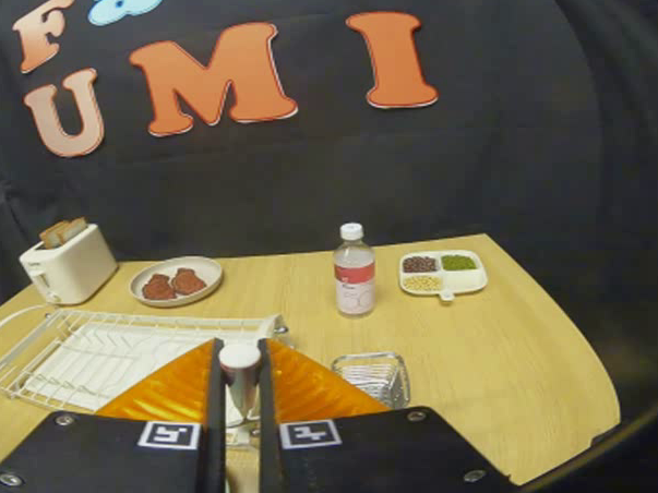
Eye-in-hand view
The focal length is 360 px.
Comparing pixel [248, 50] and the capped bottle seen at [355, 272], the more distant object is pixel [248, 50].
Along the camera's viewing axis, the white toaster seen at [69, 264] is 23.5 inches out.
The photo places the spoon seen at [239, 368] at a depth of 4.6 inches.
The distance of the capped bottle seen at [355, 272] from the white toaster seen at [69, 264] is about 22.5 inches.
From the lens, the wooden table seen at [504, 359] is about 16.8 inches away.
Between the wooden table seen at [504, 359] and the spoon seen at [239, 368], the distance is 17.2 inches.
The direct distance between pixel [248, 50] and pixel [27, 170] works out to 32.0 inches.
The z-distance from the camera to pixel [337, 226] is 34.7 inches.
